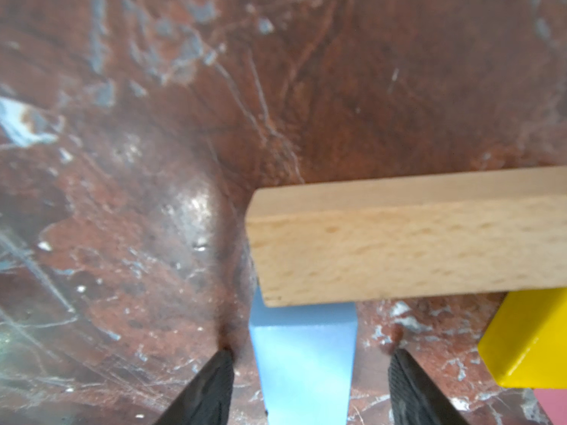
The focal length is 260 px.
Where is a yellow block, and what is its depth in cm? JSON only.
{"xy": [556, 332], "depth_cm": 7.1}
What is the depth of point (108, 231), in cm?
6.9
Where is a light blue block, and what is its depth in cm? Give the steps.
Location: (303, 337)
Edges: (256, 361), (352, 371)
Size in the image = sqrt((352 - 256)^2 + (371 - 361)^2) = 97 px
True size: about 2.8 cm
Distance from the camera = focal length * true size / size in the image = 260 * 2.8 / 97 = 7.5 cm
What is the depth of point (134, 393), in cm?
10.9
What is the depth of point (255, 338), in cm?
6.9
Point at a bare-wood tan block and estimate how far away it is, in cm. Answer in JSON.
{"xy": [506, 230], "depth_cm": 5.3}
